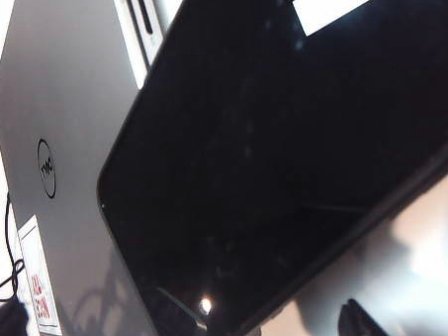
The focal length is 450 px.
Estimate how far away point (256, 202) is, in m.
0.115
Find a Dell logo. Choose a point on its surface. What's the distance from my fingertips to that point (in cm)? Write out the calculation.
Where the fingertips would meet: at (186, 315), depth ≈ 9.6 cm
Dell logo: at (45, 159), depth ≈ 29.5 cm
Forward = object depth - fingertip depth = 29.5 - 9.6 = 19.9 cm
Right of the fingertips ≈ -11.0 cm
Down from the fingertips ≈ -2.5 cm
Straight-line distance = √(forward² + right² + down²) = √(19.9² + (-11.0)² + (-2.5)²) = 22.9 cm
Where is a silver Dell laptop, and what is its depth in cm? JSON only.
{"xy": [82, 42], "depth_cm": 20.9}
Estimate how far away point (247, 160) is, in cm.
11.6
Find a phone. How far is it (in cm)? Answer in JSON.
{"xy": [278, 132], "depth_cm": 10.9}
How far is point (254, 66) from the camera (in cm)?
11.3
